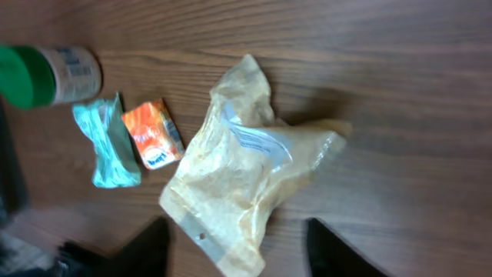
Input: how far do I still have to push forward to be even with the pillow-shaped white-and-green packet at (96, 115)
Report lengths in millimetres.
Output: 228
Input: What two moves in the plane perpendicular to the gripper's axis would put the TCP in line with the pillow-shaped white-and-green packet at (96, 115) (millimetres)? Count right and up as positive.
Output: -190, -35
